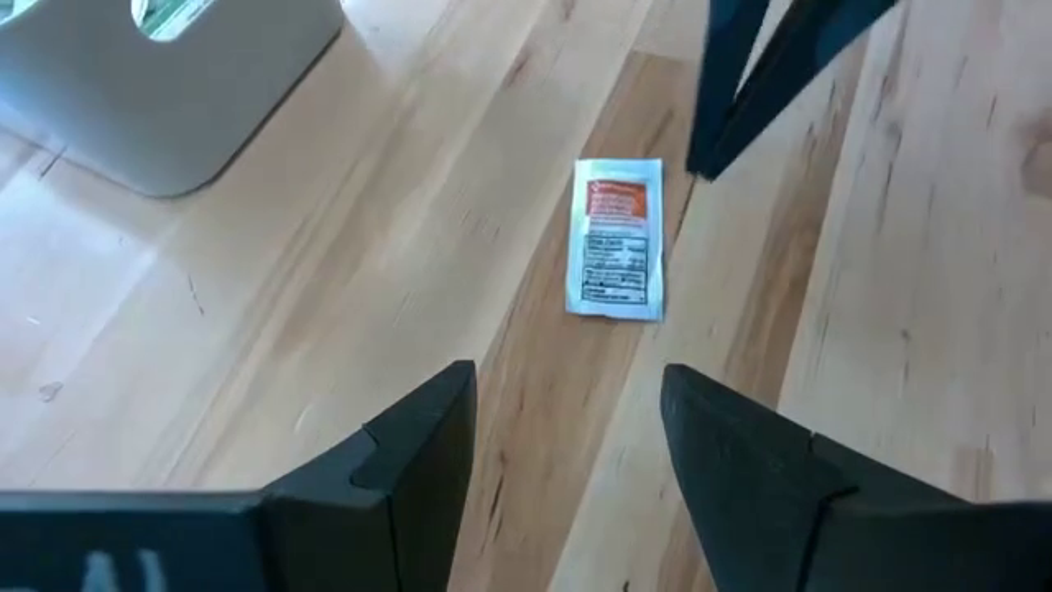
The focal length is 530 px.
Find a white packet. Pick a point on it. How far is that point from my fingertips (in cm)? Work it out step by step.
Where the fingertips would meet: pixel (579, 394), depth ≈ 11.0 cm
White packet: pixel (615, 278), depth ≈ 18.1 cm
Forward = object depth - fingertip depth = 18.1 - 11.0 = 7.1 cm
Right of the fingertips ≈ 1.9 cm
Down from the fingertips ≈ -2.7 cm
Distance = √(forward² + right² + down²) = √(7.1² + 1.9² + (-2.7)²) = 7.8 cm
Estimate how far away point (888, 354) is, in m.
0.162
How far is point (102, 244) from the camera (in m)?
0.208
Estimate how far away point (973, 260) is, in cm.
17.1
